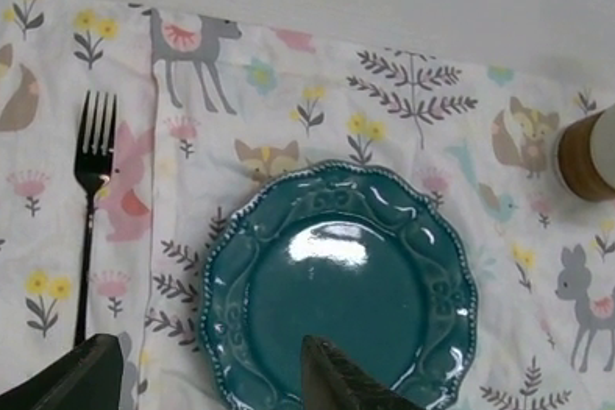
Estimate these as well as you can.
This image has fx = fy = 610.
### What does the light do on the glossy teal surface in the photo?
It makes a bright white reflection on the glossy surface.

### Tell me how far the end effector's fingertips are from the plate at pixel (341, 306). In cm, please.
28.9 cm

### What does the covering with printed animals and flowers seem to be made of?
It seems to be made of fabric.

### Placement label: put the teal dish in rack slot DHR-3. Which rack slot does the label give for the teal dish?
The label gives rack slot DHR-3.

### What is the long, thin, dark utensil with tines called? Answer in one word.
Fork

